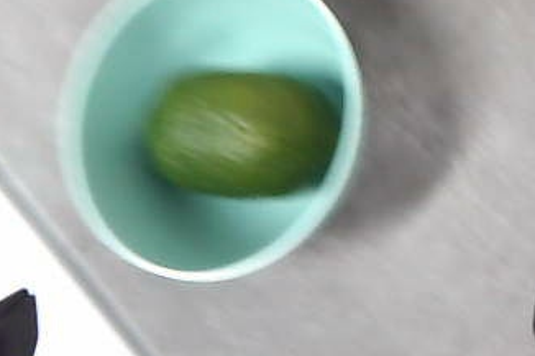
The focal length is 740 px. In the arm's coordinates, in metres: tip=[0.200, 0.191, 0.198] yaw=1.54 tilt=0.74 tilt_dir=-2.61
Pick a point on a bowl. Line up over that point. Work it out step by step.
Bowl: at (212, 12)
Going straight down, the gripper lands at: (483, 313)
Error right in the image ≈ -0.096 m
Error up in the image ≈ 0.119 m
Image right, in the arm's axes = (cos(yaw), sin(yaw)) = (cos(1.54), sin(1.54)) = (0.031, 1.000)
Image up, in the arm's axes = (-sin(yaw), cos(yaw)) = (-1.000, 0.031)
Move = error right × image right + error up × image up = -0.096 × (0.031, 1.000) + 0.119 × (-1.000, 0.031) = (-0.122, -0.092) m
Target = tip + move = (0.200, 0.191) + (-0.122, -0.092) = (0.078, 0.099) m
Length of the move = √((-0.122)² + (-0.092)²) = 0.153 m
Already lined up (within 0.02 m)? 0.153 ≥ 0.02, so no
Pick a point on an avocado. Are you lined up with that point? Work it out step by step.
Avocado: at (230, 133)
Going straight down, the gripper lands at: (483, 313)
Error right in the image ≈ -0.076 m
Error up in the image ≈ 0.062 m
Image right, in the arm's axes = (cos(yaw), sin(yaw)) = (cos(1.54), sin(1.54)) = (0.031, 1.000)
Image up, in the arm's axes = (-sin(yaw), cos(yaw)) = (-1.000, 0.031)
Move = error right × image right + error up × image up = -0.076 × (0.031, 1.000) + 0.062 × (-1.000, 0.031) = (-0.064, -0.074) m
Target = tip + move = (0.200, 0.191) + (-0.064, -0.074) = (0.136, 0.117) m
Length of the move = √((-0.064)² + (-0.074)²) = 0.098 m
Lined up (within 0.02 m)? 0.098 ≥ 0.02, so no
